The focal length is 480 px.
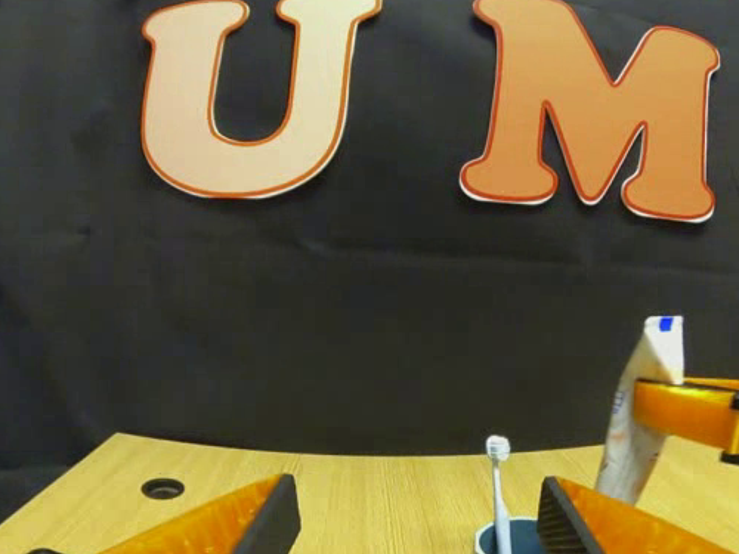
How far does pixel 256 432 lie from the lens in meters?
0.655

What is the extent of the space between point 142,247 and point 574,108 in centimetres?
62.5

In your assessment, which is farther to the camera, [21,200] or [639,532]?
[21,200]

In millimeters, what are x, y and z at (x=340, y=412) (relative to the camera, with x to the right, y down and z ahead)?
(-44, 219, 648)

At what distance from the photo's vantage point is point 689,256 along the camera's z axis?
0.591 metres

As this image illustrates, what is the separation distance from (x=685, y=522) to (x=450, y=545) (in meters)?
0.290

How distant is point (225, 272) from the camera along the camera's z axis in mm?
608

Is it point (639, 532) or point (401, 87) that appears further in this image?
point (401, 87)

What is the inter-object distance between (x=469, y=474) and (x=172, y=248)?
53.8 centimetres

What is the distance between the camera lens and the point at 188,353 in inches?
24.85

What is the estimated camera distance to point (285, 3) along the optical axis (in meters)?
0.537

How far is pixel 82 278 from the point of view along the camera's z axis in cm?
60.9

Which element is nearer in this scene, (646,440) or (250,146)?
(646,440)

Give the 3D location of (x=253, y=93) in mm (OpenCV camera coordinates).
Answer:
(-157, -271, 565)

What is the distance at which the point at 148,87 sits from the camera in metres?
0.562

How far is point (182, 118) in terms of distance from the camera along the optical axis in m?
0.571

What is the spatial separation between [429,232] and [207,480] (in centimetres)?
47.8

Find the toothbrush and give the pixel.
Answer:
[498, 488]
